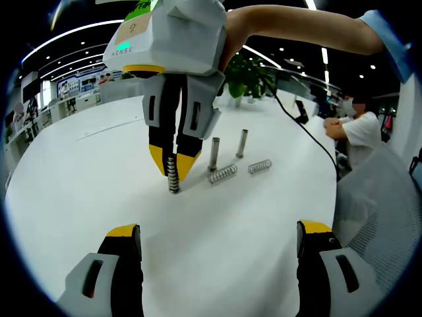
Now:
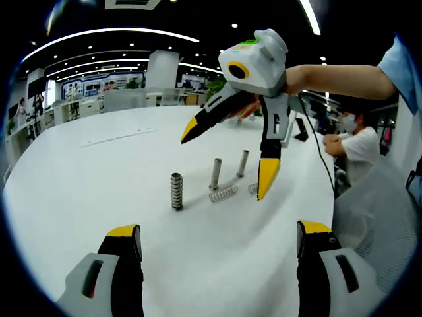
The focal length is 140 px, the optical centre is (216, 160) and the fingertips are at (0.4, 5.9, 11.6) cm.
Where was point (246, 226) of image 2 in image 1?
[247, 208]
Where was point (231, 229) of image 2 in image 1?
[231, 211]
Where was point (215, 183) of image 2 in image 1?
[214, 163]
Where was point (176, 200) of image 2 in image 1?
[173, 182]
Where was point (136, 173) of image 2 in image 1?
[133, 159]
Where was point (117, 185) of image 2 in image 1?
[114, 174]
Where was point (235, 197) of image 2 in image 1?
[235, 178]
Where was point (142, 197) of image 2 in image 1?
[139, 182]
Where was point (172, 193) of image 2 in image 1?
[168, 174]
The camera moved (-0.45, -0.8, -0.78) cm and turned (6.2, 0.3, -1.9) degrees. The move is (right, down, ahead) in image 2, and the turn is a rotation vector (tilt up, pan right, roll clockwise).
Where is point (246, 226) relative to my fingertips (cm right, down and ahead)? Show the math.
Match in image 1: (247, 208)
Lens distortion: small
Corrected for the turn = (247, 208) rotated by (-6.2, -0.3, 1.9) degrees = (246, 227)
Shift in y = 227 - 226 = 1 px, too small to triangulate
Estimated depth ≈ 18.3 cm
Right of the camera ≈ 4.4 cm
Down from the camera ≈ 9.5 cm
From the fingertips = (right, down, depth) - fingertips = (4.4, 9.5, 18.3) - (0.4, 5.9, 11.6) = (4.0, 3.6, 6.7) cm
Between the fingers? no
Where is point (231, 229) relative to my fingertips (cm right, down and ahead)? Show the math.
Match in image 1: (231, 211)
Lens distortion: small
Corrected for the turn = (231, 211) rotated by (-6.2, -0.3, 1.9) degrees = (229, 229)
Shift in x = 229 - 231 = -2 px, too small to triangulate
Estimated depth ≈ 17.5 cm
Right of the camera ≈ 2.1 cm
Down from the camera ≈ 9.5 cm
From the fingertips = (right, down, depth) - fingertips = (2.1, 9.5, 17.5) - (0.4, 5.9, 11.6) = (1.7, 3.6, 5.9) cm
Between the fingers? no
